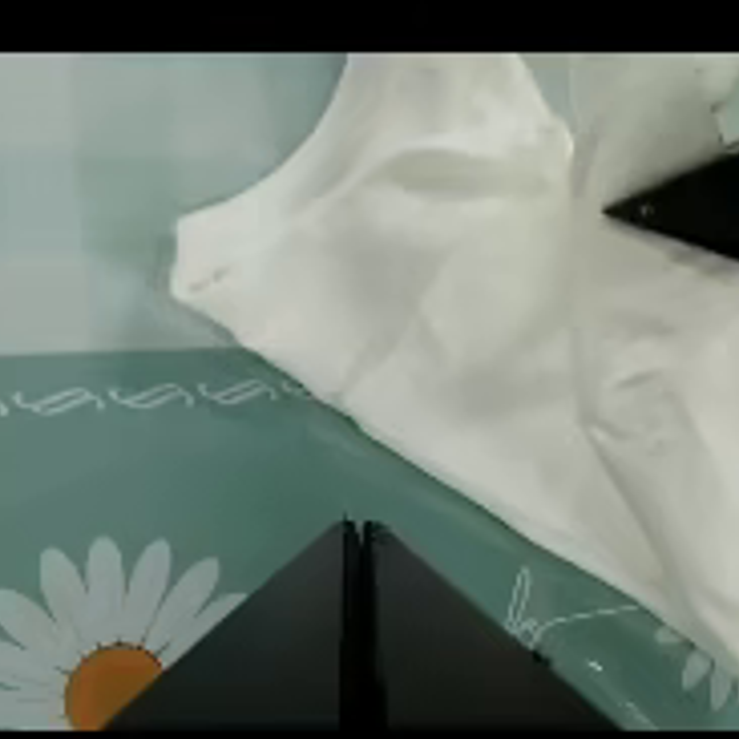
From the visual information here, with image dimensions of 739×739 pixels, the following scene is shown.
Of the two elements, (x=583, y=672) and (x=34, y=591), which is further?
(x=583, y=672)

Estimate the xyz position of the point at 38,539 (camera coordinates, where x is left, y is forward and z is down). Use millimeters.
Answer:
(124, 361, 64)

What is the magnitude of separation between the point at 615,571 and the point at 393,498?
0.394 ft

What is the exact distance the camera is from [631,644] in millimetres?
462

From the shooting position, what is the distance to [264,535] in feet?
1.300

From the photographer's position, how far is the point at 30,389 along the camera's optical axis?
0.367 metres

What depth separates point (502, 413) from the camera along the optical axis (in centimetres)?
43.3

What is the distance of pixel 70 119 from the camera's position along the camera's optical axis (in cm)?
38.5

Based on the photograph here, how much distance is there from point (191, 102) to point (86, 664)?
0.228m

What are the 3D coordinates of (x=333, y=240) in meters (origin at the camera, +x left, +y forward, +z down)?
(0.015, 0.415, -0.055)

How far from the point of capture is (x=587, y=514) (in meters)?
0.450

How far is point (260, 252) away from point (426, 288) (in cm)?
7.2

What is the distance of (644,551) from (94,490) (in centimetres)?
25.7

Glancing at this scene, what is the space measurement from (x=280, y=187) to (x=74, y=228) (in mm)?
87

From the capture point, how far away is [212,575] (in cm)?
38.6

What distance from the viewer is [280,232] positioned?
1.348ft

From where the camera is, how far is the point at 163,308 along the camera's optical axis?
391mm

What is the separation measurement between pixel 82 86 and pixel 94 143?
23 millimetres

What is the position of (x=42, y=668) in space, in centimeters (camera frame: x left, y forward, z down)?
(12.0, 35.3, 11.0)
